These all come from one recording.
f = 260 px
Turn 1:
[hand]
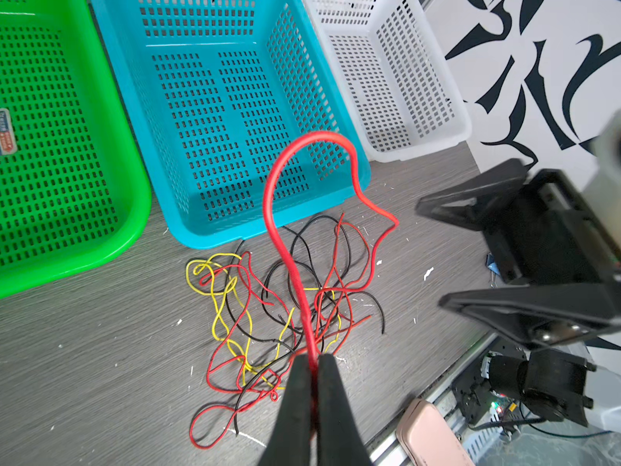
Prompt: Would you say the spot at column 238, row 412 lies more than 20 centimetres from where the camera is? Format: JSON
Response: {"estimate": true}

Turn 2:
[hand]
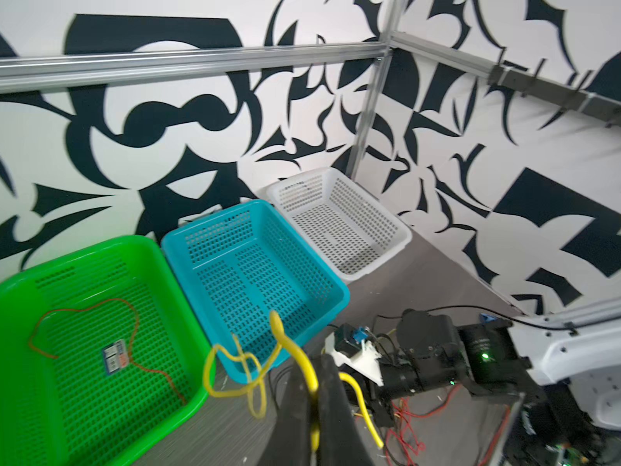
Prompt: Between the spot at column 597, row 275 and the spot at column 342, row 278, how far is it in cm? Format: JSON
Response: {"estimate_cm": 59.7}

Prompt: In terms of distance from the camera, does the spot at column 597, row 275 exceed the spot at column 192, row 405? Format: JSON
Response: {"estimate": true}

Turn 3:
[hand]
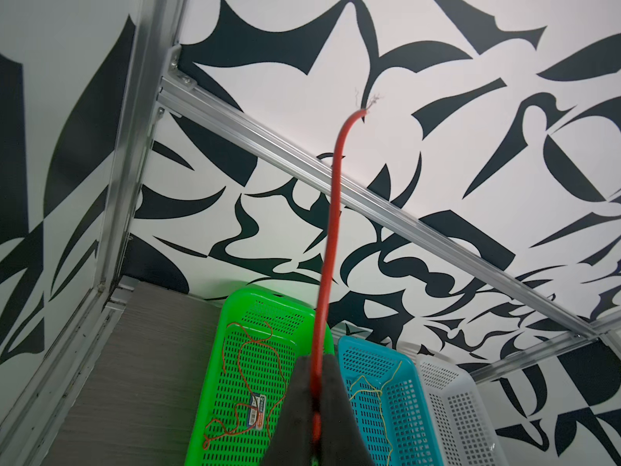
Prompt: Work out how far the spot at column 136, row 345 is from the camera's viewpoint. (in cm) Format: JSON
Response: {"estimate_cm": 47.1}

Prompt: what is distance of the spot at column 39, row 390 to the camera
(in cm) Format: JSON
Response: {"estimate_cm": 38.9}

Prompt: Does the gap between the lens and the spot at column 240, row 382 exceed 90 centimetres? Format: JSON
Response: {"estimate": false}

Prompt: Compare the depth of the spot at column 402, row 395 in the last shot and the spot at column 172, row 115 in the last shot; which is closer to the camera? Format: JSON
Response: {"estimate": "spot at column 172, row 115 in the last shot"}

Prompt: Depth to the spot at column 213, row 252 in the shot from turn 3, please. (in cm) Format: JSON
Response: {"estimate_cm": 51.8}

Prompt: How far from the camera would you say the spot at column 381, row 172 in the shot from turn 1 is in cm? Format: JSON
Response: {"estimate_cm": 51.4}

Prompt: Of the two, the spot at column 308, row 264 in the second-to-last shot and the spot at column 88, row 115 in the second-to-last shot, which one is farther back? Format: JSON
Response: {"estimate": "spot at column 308, row 264 in the second-to-last shot"}

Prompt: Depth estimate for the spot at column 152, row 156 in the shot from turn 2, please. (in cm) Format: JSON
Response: {"estimate_cm": 52.5}

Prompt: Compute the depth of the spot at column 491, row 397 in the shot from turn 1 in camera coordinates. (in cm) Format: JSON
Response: {"estimate_cm": 48.7}

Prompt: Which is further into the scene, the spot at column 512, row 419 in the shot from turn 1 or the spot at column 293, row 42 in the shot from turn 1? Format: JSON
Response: {"estimate": "spot at column 512, row 419 in the shot from turn 1"}

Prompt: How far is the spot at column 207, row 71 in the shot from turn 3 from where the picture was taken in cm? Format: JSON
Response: {"estimate_cm": 30.8}

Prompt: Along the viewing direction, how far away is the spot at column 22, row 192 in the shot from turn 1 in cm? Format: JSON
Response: {"estimate_cm": 28.5}

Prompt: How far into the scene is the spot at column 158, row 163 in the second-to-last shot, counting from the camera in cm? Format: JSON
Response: {"estimate_cm": 54.2}

